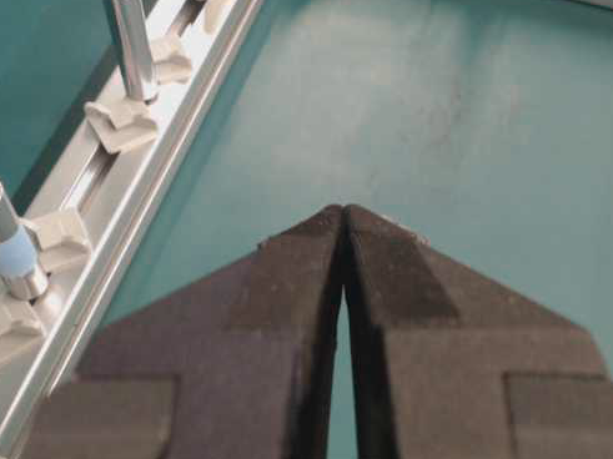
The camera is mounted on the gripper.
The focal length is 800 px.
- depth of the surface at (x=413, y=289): 10 centimetres
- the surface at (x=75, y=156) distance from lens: 27 centimetres
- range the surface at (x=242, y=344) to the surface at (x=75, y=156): 21 centimetres
